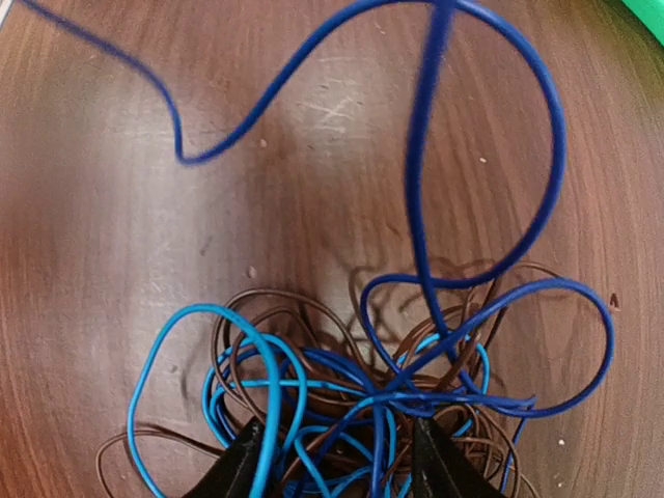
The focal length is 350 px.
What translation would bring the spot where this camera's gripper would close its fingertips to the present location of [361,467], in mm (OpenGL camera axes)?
(6, -16, -6)

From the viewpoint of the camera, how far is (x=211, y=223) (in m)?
0.108

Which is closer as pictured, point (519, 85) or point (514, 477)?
point (514, 477)

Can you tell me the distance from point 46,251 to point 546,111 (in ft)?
0.686

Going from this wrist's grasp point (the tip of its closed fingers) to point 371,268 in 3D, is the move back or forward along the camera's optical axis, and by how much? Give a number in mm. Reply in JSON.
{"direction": "forward", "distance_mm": 18}

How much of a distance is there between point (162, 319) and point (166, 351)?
0.035 ft

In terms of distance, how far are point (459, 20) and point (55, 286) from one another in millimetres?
197

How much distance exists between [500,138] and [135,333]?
0.148 metres

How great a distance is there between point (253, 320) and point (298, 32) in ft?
0.354

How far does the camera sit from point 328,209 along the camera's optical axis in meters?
0.111

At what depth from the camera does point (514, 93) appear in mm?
124

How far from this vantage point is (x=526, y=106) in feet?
0.405

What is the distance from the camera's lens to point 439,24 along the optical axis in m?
0.126

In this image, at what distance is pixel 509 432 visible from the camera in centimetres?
10.6

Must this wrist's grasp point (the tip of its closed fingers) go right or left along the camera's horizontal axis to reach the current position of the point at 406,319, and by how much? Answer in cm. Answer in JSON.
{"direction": "right", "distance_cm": 2.0}

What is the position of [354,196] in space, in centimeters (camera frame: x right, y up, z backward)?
(0.6, 1.6, -11.3)

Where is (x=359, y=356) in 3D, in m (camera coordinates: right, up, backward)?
(0.007, -0.034, -0.106)

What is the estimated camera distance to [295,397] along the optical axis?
0.332ft

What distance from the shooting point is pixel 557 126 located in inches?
4.87

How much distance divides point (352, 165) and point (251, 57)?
58mm

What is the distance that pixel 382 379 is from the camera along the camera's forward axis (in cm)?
10.5

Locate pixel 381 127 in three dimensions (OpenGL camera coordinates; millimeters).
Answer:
(15, 41, -117)

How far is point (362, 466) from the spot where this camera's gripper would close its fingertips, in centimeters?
1.8
